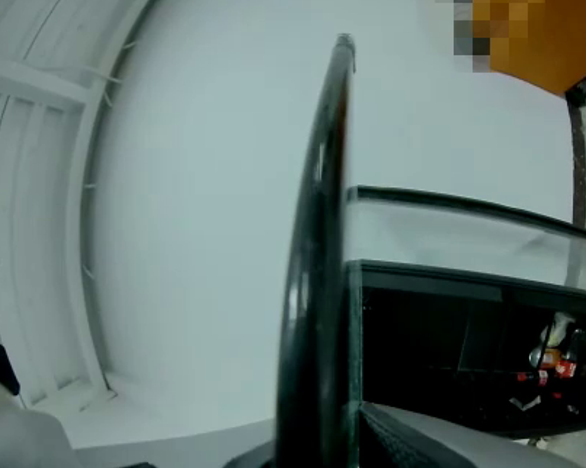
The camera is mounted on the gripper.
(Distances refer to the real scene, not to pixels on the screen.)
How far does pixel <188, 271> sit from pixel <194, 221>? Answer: 0.220 m
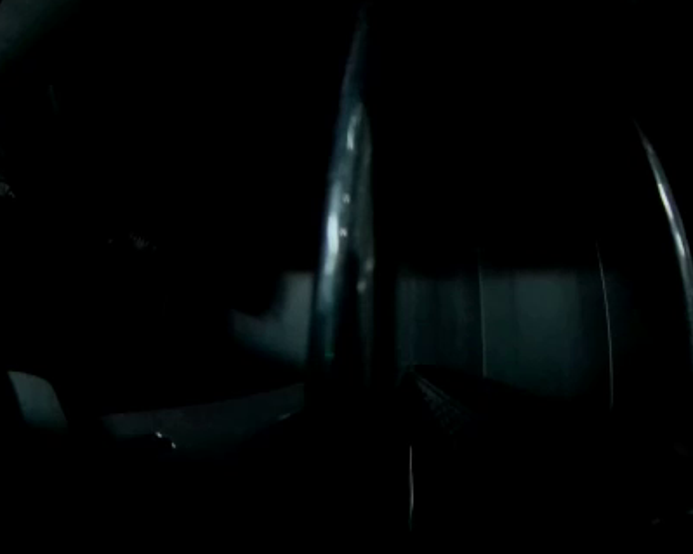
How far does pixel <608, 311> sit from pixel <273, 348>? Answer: 0.363 m
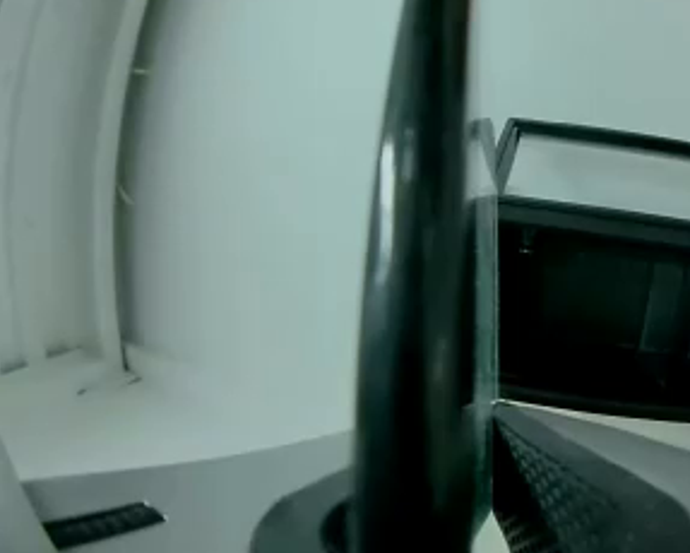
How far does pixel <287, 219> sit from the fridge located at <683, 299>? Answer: 1.276 m
